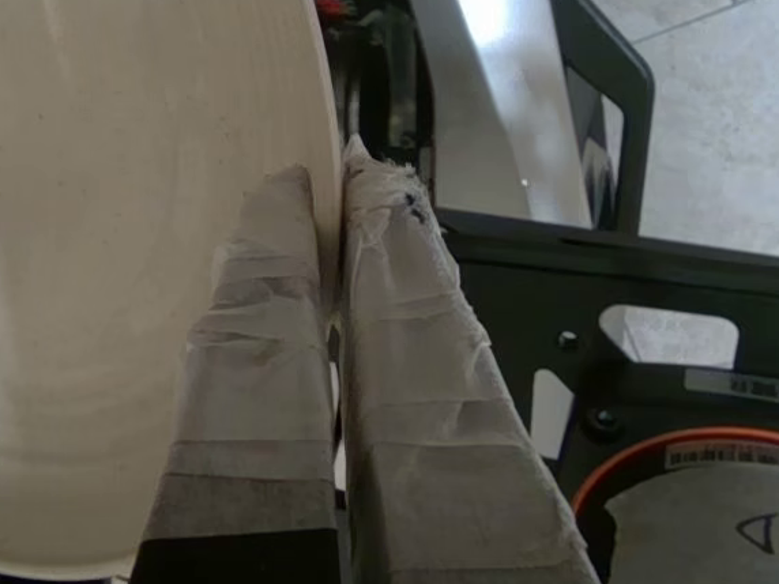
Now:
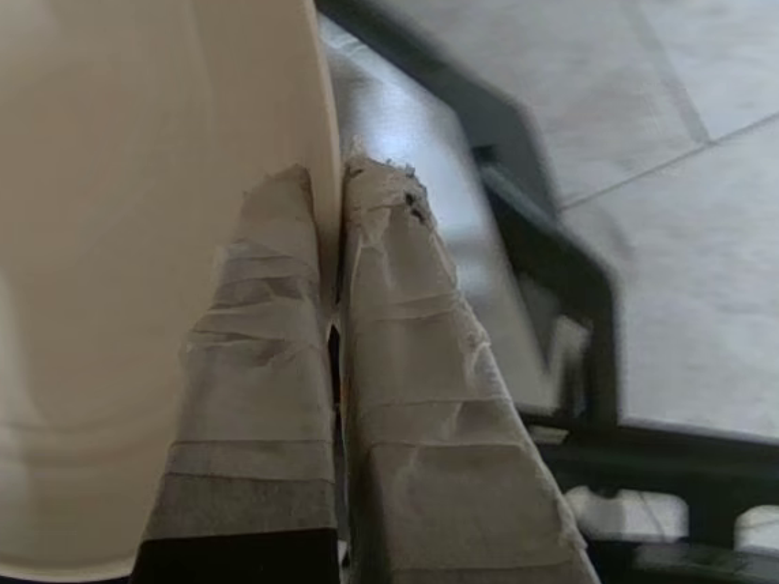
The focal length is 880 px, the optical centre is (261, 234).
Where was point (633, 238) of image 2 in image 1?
[658, 87]
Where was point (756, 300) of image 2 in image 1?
[758, 151]
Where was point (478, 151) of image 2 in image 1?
out of view
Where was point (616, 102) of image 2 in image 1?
out of view
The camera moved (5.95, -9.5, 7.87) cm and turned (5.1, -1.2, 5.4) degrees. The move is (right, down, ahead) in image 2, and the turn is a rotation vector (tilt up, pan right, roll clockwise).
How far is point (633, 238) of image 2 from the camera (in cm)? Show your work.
In image 1: (658, 87)
Lens distortion: small
Corrected for the turn = (658, 87) rotated by (-5.1, 1.2, -5.4) degrees = (663, 128)
Parallax in y = 128 − 238 = -110 px
Pixels from centre = 128 − 234 = -106 px
Depth = (focal length × move down − pixels from centre × move ahead) / parallax = (880 × (-9.5) − (-106) × 7.87) / (-110) = (-8360 − (-834.22)) / (-110) = -7525.78 / (-110) = 68.4 cm
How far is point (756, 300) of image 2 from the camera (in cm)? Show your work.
In image 1: (758, 151)
Lens distortion: small
Corrected for the turn = (758, 151) rotated by (-5.1, 1.2, -5.4) degrees = (773, 181)
Parallax in y = 181 − 300 = -119 px
Pixels from centre = 181 − 234 = -53 px
Depth = (focal length × move down − pixels from centre × move ahead) / parallax = (880 × (-9.5) − (-53) × 7.87) / (-119) = (-8360 − (-417.11)) / (-119) = -7942.89 / (-119) = 66.7 cm
